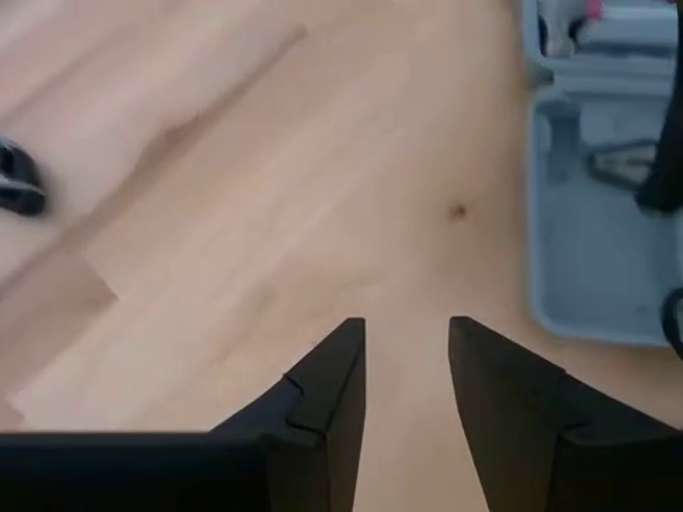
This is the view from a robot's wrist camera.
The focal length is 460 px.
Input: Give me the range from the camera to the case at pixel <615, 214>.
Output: 8.3 in
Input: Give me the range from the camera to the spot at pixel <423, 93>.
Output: 10.0 in
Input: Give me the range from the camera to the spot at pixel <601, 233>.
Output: 8.3 in
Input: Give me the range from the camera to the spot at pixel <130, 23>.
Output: 11.2 in
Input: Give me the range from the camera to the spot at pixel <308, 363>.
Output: 3.1 in
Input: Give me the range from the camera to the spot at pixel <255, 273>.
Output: 9.1 in
